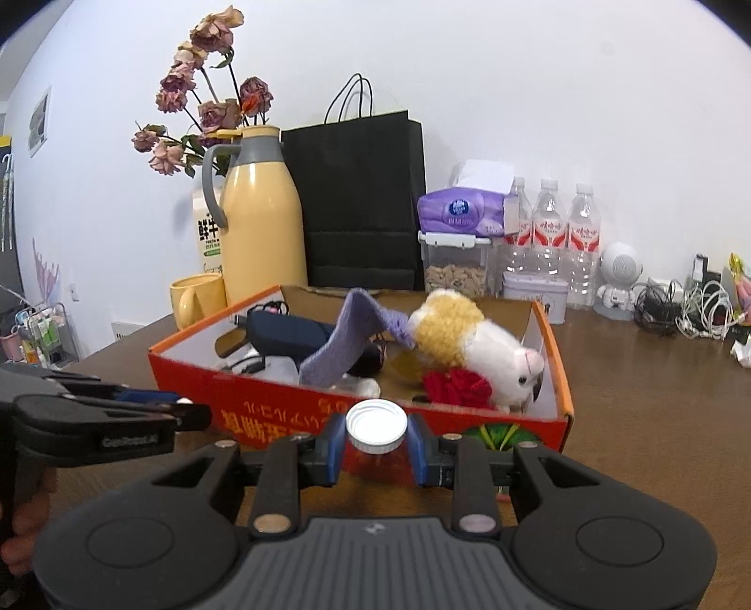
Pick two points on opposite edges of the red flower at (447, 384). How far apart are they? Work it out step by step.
Actual size ≈ 5.2 cm
Edges: (423, 382), (491, 390)
Apparent size = sqrt((491 - 423)^2 + (390 - 382)^2) = 68 px
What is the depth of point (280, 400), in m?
0.216
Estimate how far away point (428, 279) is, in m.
0.542
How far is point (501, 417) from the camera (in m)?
0.172
